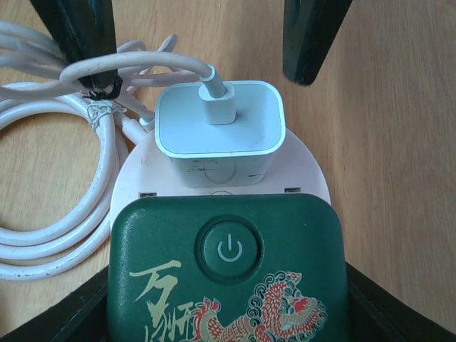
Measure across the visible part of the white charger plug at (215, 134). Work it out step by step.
Actual size ≈ 4.2 cm
Edges: (155, 137), (286, 131)
Apparent size = sqrt((286 - 155)^2 + (137 - 131)^2) = 131 px
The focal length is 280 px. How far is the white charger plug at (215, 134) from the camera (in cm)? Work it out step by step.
Depth = focal length * actual size / apparent size = 280 * 4.2 / 131 = 9.0 cm
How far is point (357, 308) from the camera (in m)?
0.060
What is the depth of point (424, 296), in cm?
14.4
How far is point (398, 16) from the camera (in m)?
0.194
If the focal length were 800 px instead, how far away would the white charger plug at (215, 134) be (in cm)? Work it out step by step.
Depth = focal length * actual size / apparent size = 800 * 4.2 / 131 = 25.6 cm
